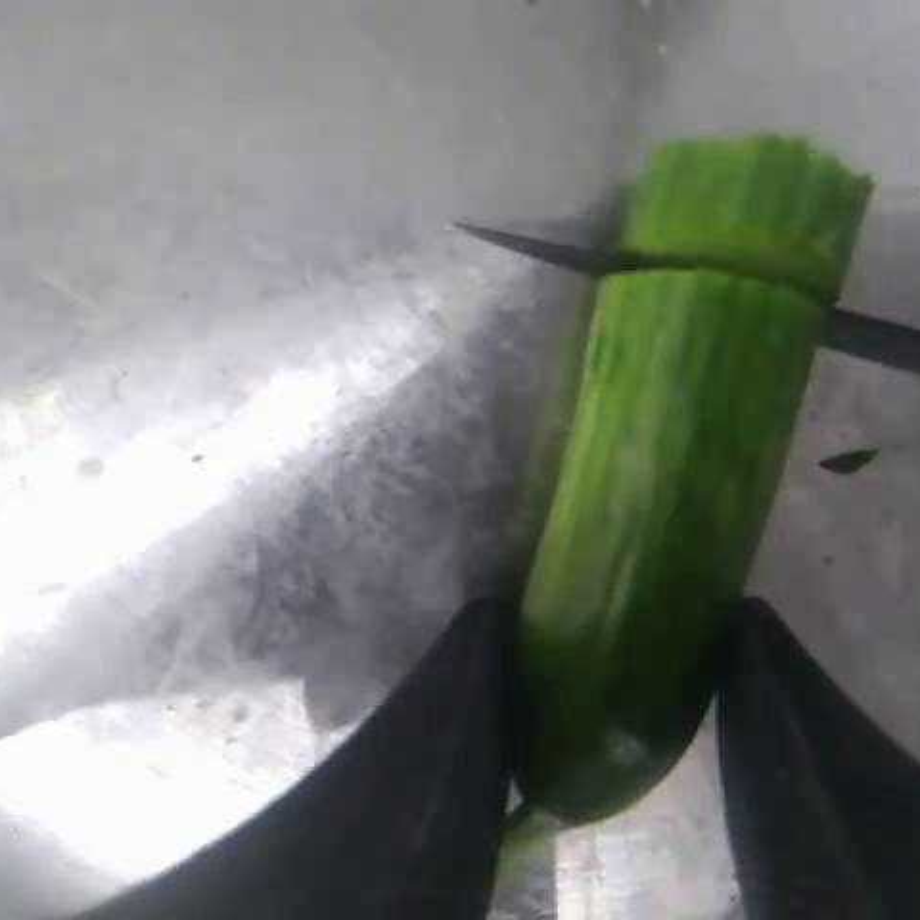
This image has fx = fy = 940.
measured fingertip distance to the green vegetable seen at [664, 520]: 3.0 centimeters
